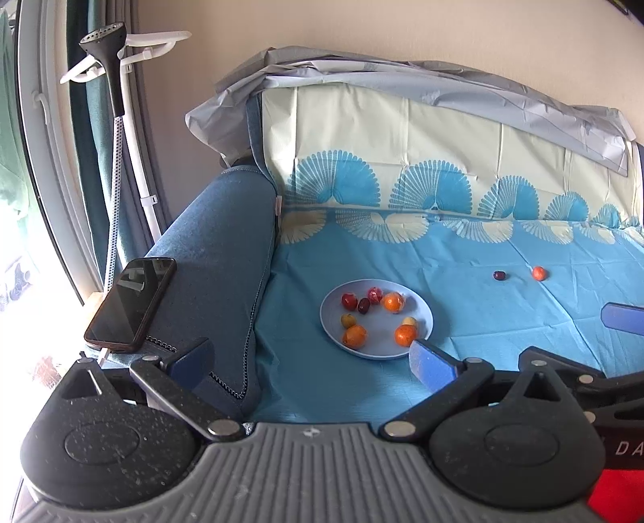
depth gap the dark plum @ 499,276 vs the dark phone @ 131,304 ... 29.6 cm
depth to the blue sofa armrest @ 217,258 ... 43.9 cm
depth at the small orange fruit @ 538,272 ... 59.3 cm
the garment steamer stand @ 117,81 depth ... 52.8 cm
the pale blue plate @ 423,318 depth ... 50.8 cm
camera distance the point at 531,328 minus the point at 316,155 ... -30.5 cm
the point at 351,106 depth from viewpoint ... 73.0 cm
